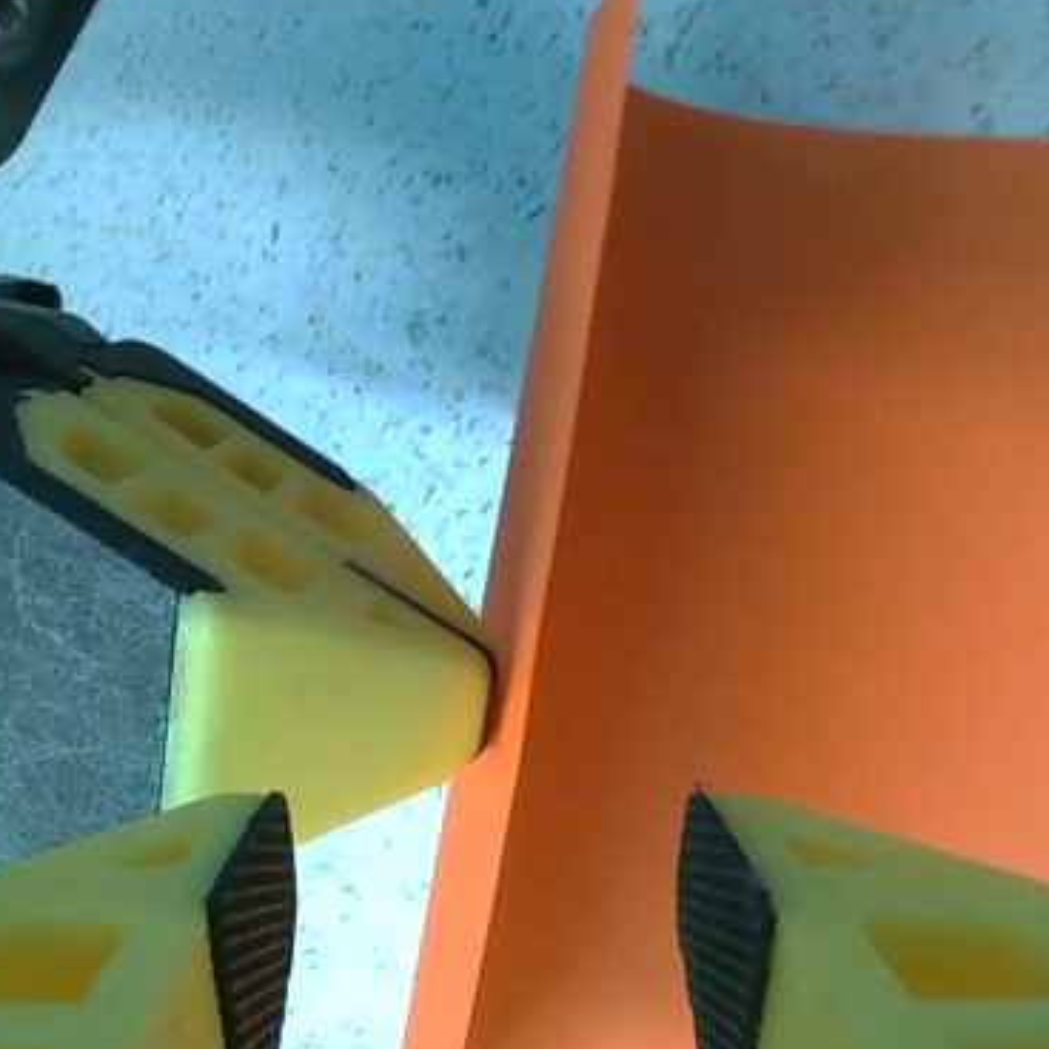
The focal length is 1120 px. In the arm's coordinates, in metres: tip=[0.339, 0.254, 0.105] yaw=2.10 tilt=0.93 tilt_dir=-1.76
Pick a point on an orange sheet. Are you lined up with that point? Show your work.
Orange sheet: at (942, 508)
Spot straight below the gripper: (957, 718)
Error right in the picture: about -0.001 m
Error up in the picture: about 0.031 m
Picture right, in the arm's axes = (cos(yaw), sin(yaw)) = (cos(2.10), sin(2.10)) = (-0.505, 0.863)
Picture up, in the arm's axes = (-sin(yaw), cos(yaw)) = (-0.863, -0.505)
Move = error right * picture right + error up * picture up = -0.001 * (-0.505, 0.863) + 0.031 * (-0.863, -0.505) = (-0.026, -0.017) m
Target = tip + move = (0.339, 0.254) + (-0.026, -0.017) = (0.313, 0.237) m
Distance to move = sqrt((-0.026)^2 + (-0.017)^2) = 0.031 m
Lined up (within 0.02 m)? 0.031 >= 0.02, so no
